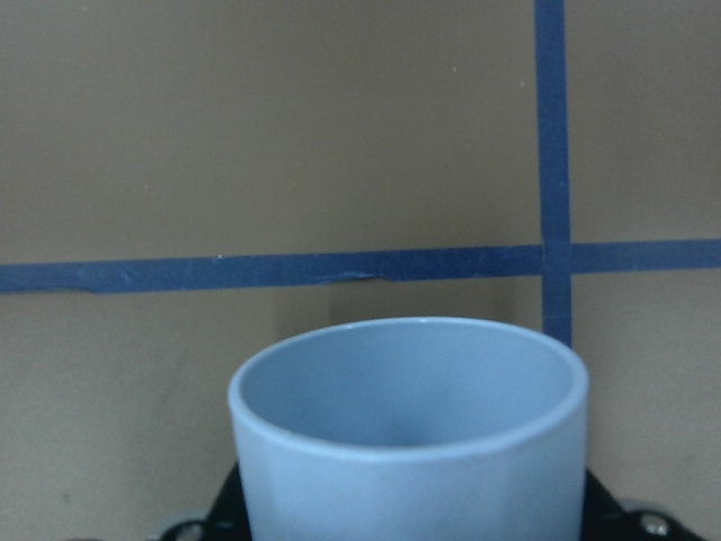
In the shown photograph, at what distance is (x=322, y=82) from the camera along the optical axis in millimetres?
160

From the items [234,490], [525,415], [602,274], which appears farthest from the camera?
[602,274]

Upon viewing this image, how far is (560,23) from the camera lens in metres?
0.167

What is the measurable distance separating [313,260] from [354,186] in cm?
2.6

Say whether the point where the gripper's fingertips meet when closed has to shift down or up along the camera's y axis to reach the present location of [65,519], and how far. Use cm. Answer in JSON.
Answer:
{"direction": "down", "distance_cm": 1.8}

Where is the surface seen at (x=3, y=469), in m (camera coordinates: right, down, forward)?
(-0.109, 0.060, 0.158)

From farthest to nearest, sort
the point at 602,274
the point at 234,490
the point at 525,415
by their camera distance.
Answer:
1. the point at 602,274
2. the point at 525,415
3. the point at 234,490

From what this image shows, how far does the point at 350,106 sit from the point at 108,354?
0.106 metres

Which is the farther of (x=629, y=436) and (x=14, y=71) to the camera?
(x=629, y=436)

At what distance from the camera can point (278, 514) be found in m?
0.103

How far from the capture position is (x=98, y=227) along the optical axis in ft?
0.517

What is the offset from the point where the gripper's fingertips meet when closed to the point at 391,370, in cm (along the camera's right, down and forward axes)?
(-0.3, -2.8, 0.1)

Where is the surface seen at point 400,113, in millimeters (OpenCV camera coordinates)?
(12, -50, 163)

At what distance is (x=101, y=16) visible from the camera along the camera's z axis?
0.509 feet

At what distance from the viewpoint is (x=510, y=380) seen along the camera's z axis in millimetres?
158

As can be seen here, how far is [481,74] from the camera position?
165 millimetres

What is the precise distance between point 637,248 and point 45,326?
0.617 feet

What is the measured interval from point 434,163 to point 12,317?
137 millimetres

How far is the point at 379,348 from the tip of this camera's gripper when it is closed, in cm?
3.5

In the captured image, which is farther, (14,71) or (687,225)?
(687,225)

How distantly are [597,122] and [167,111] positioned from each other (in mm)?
136

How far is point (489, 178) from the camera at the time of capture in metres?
0.167

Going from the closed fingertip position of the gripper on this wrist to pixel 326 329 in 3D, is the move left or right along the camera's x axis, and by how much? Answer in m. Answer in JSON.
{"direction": "left", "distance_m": 0.023}

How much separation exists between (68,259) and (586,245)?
16.2 cm

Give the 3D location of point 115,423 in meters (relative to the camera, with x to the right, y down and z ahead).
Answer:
(-0.076, 0.046, 0.161)

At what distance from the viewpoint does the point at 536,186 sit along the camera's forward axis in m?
0.169
